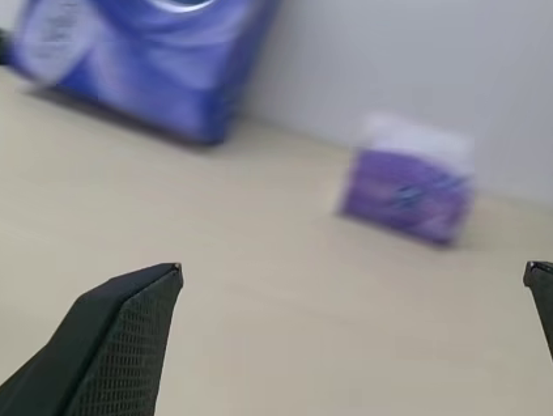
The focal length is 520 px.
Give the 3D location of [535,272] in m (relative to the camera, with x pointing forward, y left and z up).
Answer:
(0.100, -0.052, -0.013)

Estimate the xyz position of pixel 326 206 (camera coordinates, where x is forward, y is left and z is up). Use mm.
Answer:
(522, -52, 2)

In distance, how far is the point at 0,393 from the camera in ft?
0.21

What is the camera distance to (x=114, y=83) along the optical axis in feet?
1.82

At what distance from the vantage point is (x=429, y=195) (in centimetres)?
48.9

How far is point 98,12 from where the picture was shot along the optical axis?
0.56m

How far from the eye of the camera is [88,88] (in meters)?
0.56

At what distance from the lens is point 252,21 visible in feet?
1.87

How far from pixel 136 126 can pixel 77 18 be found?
0.414 feet

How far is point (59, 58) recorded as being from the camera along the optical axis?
566 mm

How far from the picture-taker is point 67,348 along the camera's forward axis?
0.07m

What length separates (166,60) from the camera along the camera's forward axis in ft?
1.81

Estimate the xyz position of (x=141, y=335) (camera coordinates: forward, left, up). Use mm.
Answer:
(83, 21, -20)
